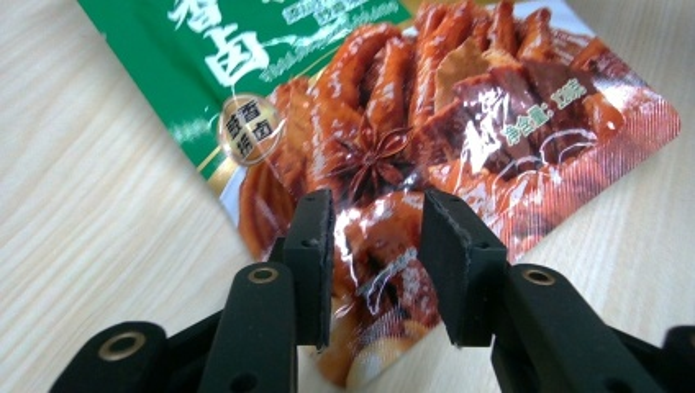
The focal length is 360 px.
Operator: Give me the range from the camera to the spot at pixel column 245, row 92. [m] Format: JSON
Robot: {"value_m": 0.145}
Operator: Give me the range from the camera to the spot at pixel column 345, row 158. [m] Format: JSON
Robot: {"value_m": 0.130}
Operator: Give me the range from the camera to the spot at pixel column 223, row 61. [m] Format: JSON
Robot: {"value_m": 0.149}
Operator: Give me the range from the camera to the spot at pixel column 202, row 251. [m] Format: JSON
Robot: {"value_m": 0.127}
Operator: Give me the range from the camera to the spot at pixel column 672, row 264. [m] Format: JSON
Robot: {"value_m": 0.126}
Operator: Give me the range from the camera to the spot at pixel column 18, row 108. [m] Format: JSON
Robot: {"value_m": 0.154}
